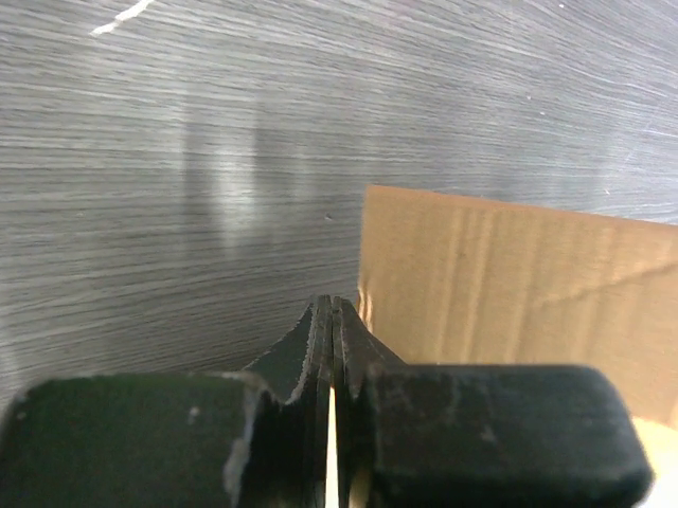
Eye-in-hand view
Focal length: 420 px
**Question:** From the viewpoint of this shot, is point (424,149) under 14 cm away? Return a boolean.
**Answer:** false

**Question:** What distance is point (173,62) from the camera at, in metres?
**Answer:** 0.147 m or so.

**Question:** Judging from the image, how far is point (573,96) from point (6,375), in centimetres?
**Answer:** It's about 36.0 cm.

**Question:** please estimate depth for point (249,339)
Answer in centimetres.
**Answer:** Roughly 20.1 cm from the viewpoint.

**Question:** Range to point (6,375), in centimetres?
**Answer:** 14.7 cm from the camera.

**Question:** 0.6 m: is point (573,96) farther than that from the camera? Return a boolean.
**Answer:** false

